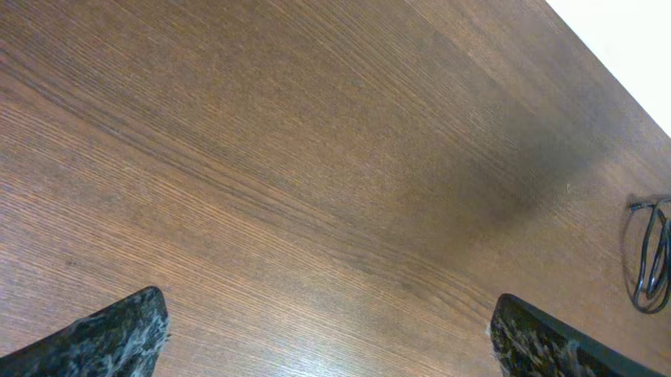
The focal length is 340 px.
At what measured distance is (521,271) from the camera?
432mm

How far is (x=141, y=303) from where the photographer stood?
0.082 metres

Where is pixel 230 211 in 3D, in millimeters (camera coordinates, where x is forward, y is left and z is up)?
(293, 92, -19)

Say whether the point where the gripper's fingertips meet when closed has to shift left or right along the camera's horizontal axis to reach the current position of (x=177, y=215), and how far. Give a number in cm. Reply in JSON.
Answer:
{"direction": "left", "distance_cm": 12.9}

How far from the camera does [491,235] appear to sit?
411mm

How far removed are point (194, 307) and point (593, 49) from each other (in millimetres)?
607

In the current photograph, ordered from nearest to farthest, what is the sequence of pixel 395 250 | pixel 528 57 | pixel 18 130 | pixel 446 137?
1. pixel 18 130
2. pixel 395 250
3. pixel 446 137
4. pixel 528 57

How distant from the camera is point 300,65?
31.8cm

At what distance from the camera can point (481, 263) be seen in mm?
406

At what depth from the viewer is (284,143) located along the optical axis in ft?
1.024

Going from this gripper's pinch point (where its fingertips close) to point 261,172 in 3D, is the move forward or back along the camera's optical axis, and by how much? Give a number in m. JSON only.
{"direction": "forward", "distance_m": 0.209}

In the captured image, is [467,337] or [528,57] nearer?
[467,337]

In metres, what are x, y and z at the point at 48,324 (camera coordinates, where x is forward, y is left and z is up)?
(0.244, 0.208, -0.098)

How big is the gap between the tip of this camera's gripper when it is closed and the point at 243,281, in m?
0.223

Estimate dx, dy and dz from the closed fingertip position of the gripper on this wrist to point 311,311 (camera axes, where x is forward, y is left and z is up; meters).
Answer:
(0.227, 0.022, -0.082)

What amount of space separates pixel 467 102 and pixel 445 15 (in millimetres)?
101

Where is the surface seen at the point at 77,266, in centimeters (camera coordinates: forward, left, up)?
(25.0, 19.3, -5.7)

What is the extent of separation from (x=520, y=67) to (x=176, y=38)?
39.8 centimetres

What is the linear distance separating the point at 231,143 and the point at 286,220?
8.4 centimetres

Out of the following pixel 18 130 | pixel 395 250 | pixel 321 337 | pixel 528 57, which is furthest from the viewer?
pixel 528 57

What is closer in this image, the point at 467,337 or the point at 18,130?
the point at 18,130

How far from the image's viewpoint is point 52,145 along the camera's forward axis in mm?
245

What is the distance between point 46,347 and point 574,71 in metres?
0.596

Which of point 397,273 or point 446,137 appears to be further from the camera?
point 446,137

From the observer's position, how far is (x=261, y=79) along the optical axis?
0.997 feet

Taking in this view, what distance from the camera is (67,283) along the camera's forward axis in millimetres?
248

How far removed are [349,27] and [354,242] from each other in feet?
0.702
